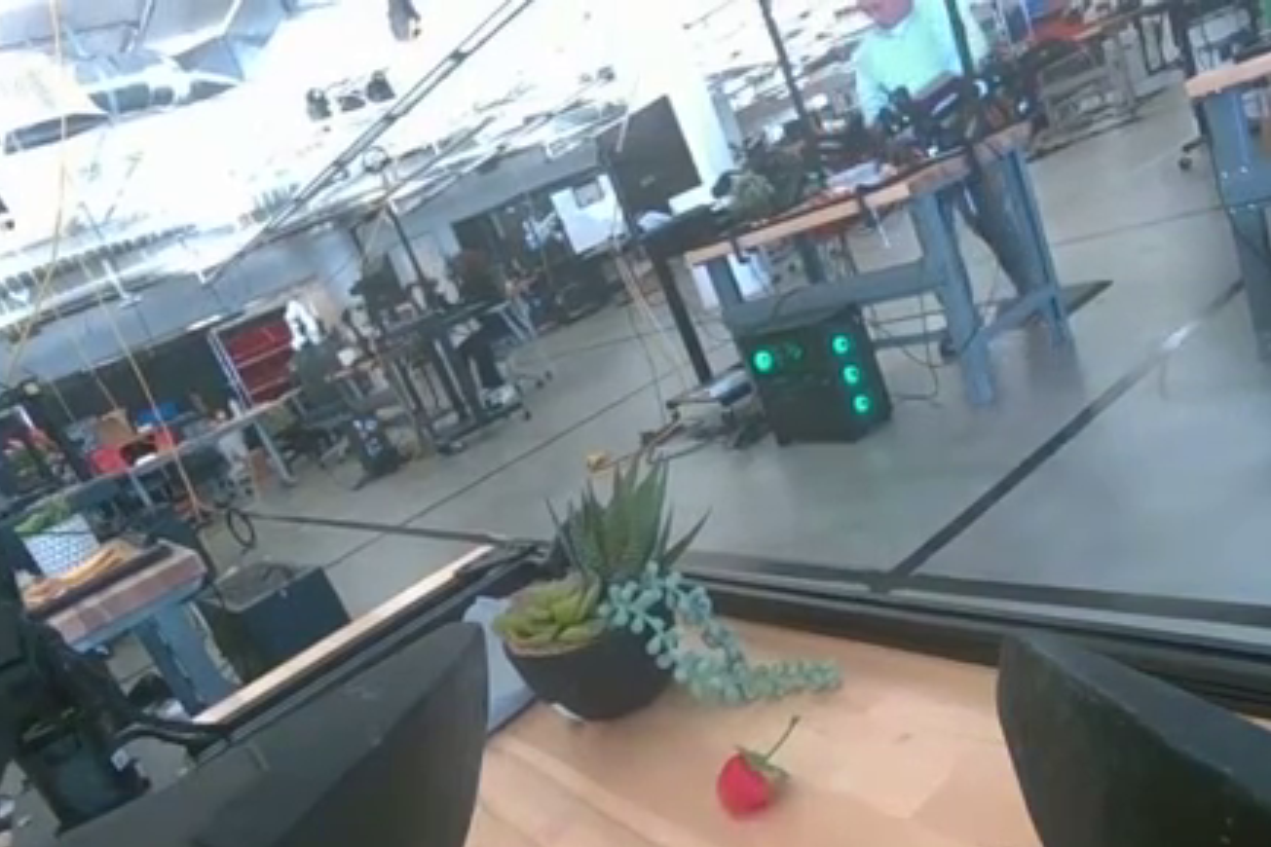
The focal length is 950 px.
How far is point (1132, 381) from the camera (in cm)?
298.7
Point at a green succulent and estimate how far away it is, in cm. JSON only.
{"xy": [615, 530], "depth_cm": 54.6}
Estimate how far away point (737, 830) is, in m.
0.415
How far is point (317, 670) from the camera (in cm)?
80.0
